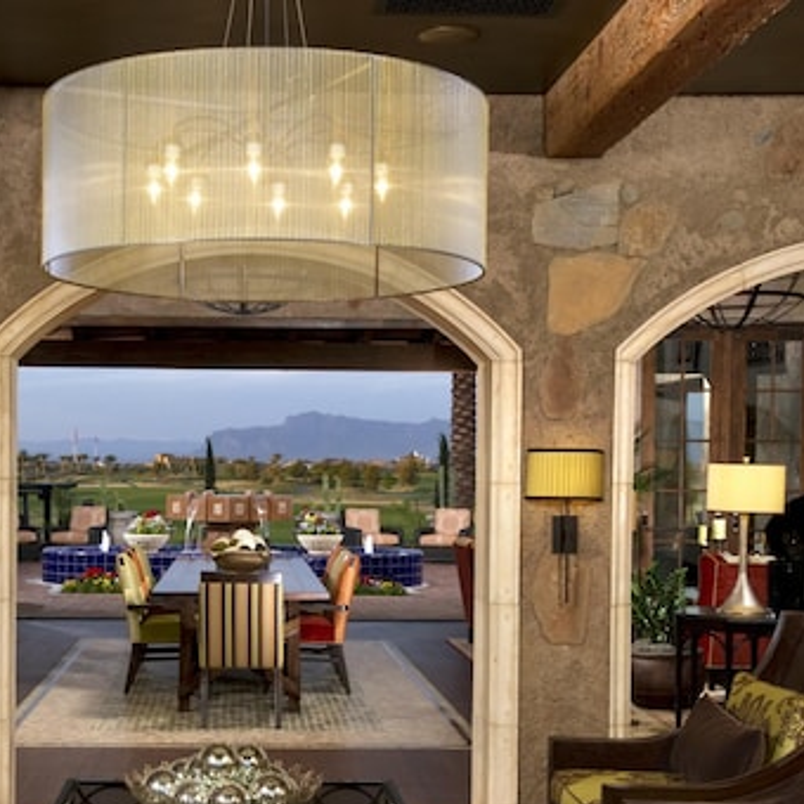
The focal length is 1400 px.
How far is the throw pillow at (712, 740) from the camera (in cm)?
450.6
